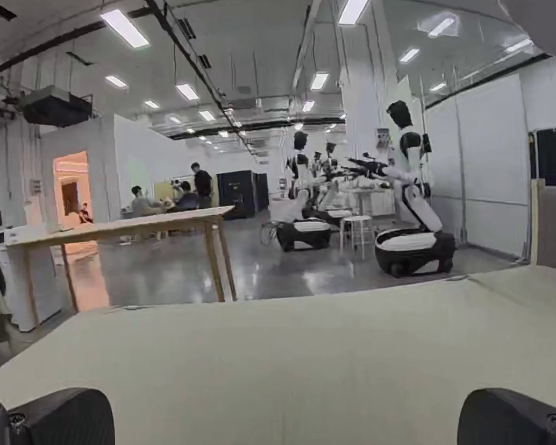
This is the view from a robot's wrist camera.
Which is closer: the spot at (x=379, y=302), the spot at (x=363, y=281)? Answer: the spot at (x=379, y=302)
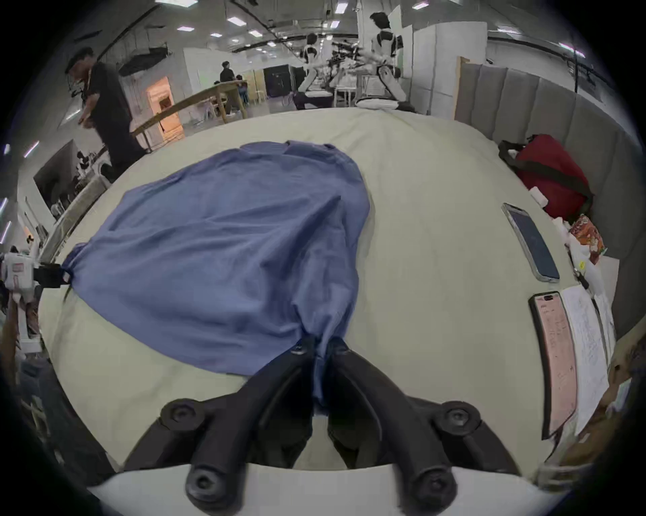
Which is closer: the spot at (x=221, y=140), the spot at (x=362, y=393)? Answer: the spot at (x=362, y=393)
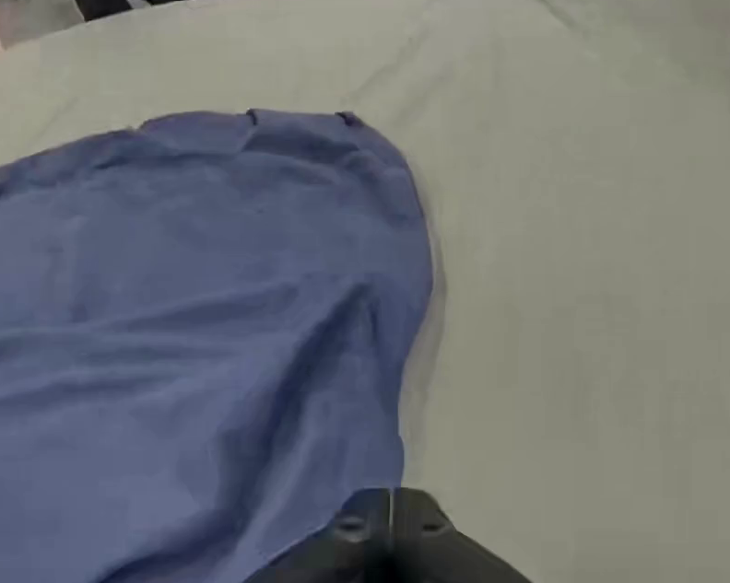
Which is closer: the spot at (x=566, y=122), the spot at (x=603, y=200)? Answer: the spot at (x=603, y=200)
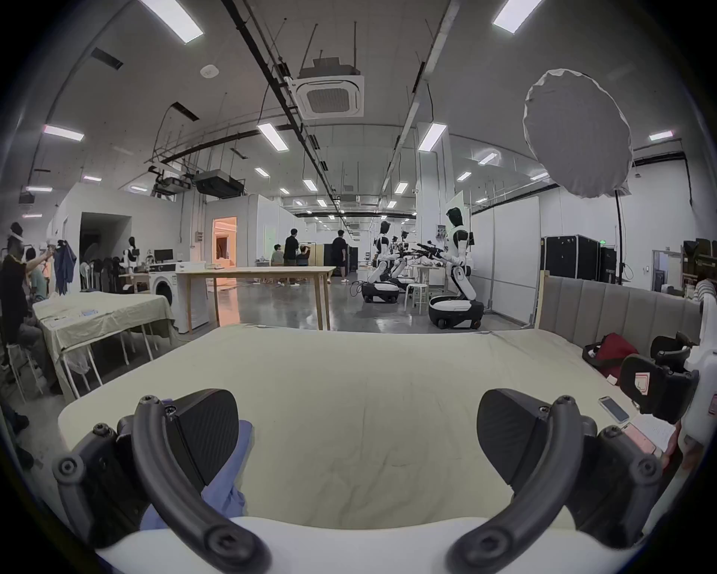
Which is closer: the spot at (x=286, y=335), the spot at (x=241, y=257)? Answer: the spot at (x=286, y=335)
